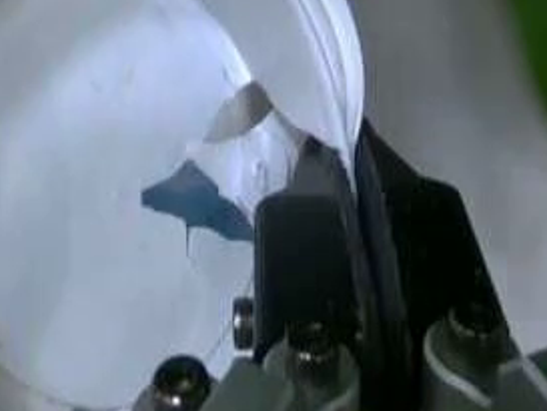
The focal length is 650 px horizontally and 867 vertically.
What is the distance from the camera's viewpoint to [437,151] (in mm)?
374

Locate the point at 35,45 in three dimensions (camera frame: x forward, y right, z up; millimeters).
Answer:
(160, -60, 30)

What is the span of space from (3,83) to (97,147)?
2.6 cm

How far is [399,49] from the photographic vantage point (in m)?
0.362

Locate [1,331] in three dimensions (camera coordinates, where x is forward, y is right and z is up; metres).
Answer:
(0.158, -0.067, -0.023)

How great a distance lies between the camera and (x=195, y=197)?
0.162 metres

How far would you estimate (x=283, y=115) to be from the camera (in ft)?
0.505

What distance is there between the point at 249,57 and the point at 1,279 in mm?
74

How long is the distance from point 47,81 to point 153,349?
0.187ft

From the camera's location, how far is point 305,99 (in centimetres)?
14.7

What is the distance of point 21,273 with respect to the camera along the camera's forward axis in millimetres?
160

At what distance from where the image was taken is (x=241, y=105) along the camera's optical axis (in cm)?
16.0

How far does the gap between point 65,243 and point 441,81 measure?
0.801ft

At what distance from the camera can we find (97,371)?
0.523ft

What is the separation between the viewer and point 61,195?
0.161 m

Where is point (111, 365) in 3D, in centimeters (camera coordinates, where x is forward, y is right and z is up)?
(16.0, -4.0, -2.9)

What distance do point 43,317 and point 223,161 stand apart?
0.175 ft
